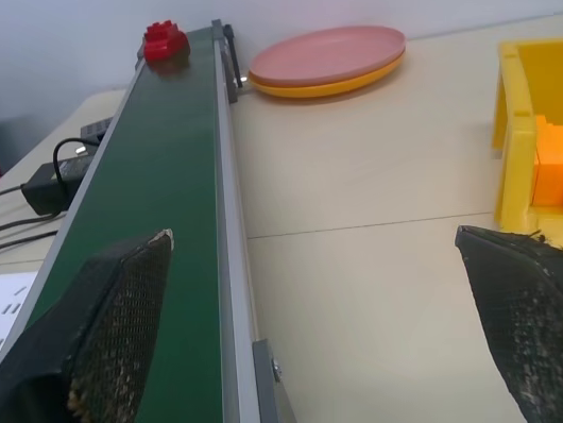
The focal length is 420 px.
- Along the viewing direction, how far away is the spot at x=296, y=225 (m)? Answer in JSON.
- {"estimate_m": 0.306}
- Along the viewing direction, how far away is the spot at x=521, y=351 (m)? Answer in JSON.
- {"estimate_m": 0.076}
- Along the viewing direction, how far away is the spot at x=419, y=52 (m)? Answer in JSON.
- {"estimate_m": 0.553}
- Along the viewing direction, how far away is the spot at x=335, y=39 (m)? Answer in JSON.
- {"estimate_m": 0.587}
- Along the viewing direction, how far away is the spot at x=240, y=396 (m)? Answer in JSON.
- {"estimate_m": 0.129}
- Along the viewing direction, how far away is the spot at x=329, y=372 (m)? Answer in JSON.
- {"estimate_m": 0.205}
